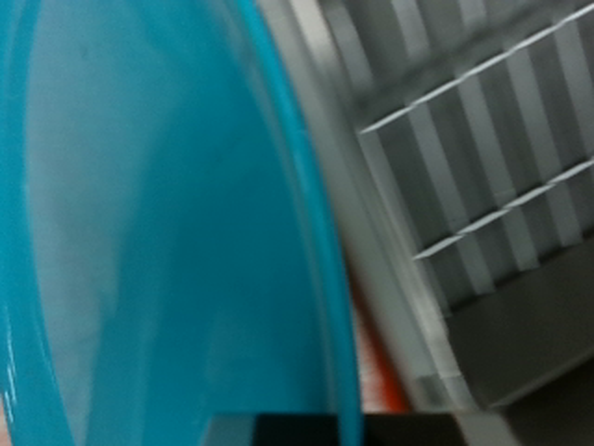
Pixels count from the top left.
> depth from camera for the spot at pixel x=515, y=142
(in inches) No need to be exact. Just the number.
14
> Which one's nearer, the spot at pixel x=461, y=51 or the spot at pixel x=314, y=119?
spot at pixel x=314, y=119
> If I'm looking through this camera, how far away is the spot at pixel x=483, y=314? (in inches) No need to be exact. Just the number.
13
> What's the as-the-crow-flies distance from the spot at pixel x=461, y=51 to the spot at pixel x=442, y=380? (in inches) No need to be exact. Just the number.
7
> Please tell me the depth of the spot at pixel x=420, y=97 as seen from the camera. (in inches) No need to be exact. Just the number.
13
> Measure the spot at pixel x=403, y=86 to the spot at pixel x=515, y=142, straight line. (in inches) No need to be exact. Just the number.
3
